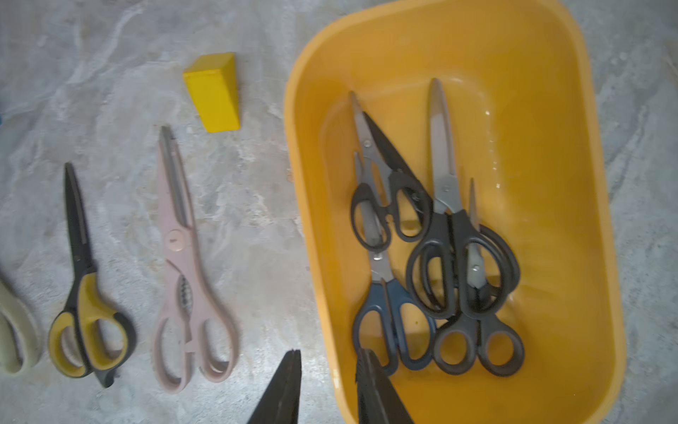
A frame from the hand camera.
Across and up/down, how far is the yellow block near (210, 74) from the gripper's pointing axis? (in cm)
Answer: Left 9.2 cm, up 9.9 cm
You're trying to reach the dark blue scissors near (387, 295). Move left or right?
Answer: Right
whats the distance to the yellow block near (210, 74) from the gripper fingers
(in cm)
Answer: 19.6 cm
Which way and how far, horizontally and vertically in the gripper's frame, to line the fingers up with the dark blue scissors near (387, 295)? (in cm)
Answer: Right 4.5 cm, down 5.1 cm
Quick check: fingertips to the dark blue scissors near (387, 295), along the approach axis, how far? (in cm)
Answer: 8.6 cm
